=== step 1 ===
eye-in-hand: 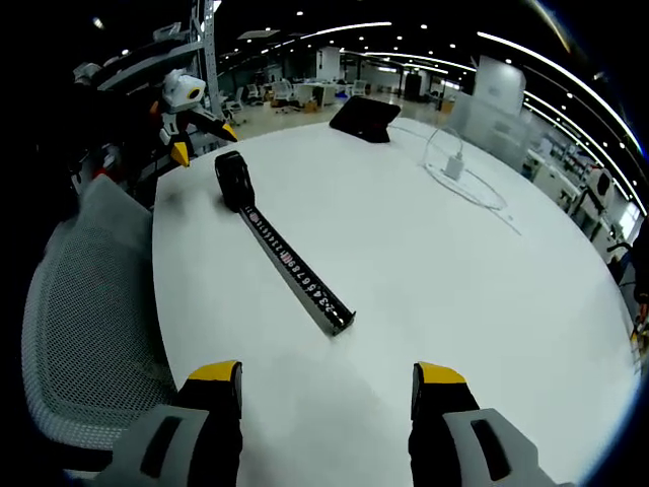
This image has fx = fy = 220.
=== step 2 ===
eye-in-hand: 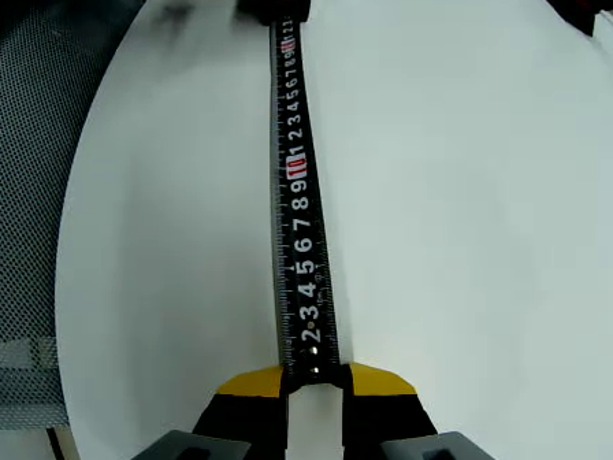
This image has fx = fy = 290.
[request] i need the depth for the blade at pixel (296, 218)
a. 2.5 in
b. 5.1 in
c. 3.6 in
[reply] b
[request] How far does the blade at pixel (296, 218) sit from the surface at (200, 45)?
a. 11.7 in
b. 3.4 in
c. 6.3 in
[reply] c
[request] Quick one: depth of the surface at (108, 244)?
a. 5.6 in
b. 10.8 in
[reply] a
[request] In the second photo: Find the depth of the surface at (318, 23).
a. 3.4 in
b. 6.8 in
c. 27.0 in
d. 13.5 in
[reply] b
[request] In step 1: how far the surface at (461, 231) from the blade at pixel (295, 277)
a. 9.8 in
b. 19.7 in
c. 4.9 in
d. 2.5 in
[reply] a
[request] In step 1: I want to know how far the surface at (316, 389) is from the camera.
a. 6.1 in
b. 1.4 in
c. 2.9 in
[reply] a
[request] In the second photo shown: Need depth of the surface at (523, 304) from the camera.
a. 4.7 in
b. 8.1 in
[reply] a
